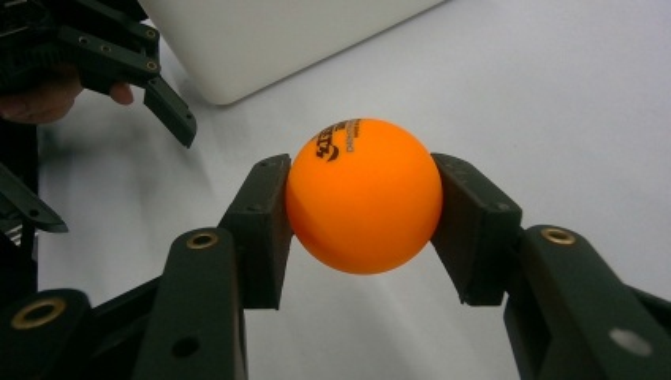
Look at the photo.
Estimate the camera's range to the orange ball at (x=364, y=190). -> 8.2 centimeters
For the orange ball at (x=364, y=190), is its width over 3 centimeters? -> Yes
